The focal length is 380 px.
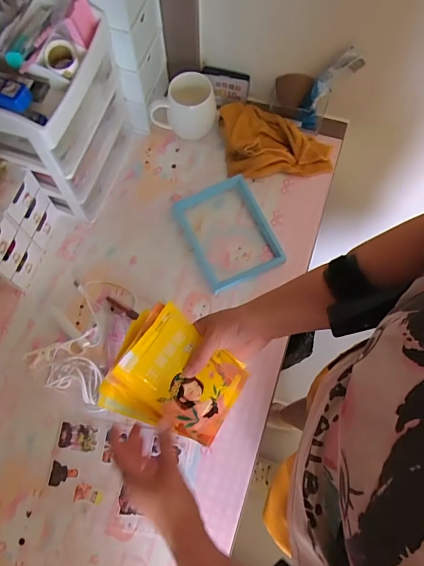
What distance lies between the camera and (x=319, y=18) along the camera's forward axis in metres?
0.707

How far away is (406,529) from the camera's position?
0.579 feet

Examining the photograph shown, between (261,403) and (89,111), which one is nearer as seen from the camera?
(261,403)

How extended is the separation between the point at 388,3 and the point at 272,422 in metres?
1.120

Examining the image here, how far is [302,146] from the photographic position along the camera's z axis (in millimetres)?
721

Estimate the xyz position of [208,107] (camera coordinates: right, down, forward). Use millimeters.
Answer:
(-8, -308, 718)

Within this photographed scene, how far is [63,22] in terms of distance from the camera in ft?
1.810

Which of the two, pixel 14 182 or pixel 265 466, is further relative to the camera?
pixel 265 466

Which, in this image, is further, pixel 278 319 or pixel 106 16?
pixel 106 16

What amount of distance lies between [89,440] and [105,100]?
553 millimetres

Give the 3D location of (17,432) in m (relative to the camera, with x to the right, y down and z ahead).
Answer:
(-0.303, 0.234, 0.551)

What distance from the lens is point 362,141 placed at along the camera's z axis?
33.57 inches

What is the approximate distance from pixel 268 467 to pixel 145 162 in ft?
3.216

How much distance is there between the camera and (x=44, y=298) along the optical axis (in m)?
0.641

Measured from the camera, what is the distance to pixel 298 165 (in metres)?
0.741

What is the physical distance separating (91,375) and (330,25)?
72.6cm

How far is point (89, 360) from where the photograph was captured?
1.903ft

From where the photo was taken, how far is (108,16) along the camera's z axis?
59.9 cm

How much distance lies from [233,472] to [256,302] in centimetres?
25.8

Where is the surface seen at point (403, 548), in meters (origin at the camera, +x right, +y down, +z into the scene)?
(0.093, 0.129, 0.173)

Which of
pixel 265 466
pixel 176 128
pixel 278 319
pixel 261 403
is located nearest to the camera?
pixel 278 319

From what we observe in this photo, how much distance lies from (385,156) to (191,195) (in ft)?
1.488

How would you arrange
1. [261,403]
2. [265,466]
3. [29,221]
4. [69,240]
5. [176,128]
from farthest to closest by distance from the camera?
[265,466] > [176,128] > [69,240] > [29,221] > [261,403]
